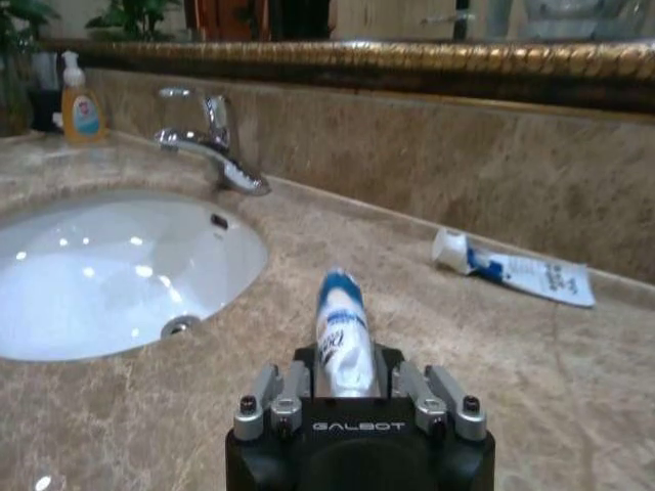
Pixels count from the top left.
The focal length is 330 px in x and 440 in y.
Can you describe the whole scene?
A black gripper with metal links holds a white and blue tube above a brownish marble counter. A white sink with a chrome faucet is on the left, with an orange pump bottle behind it, and another white and blue tube lies on the right. A mirror with a gold-colored frame runs along the back wall.

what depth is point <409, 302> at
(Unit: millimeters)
326 mm

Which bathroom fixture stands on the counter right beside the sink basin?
A chrome faucet

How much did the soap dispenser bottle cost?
The photo can't tell its price

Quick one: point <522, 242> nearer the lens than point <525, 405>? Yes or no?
No

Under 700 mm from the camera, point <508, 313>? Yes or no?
Yes

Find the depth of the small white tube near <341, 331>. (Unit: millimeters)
208 mm

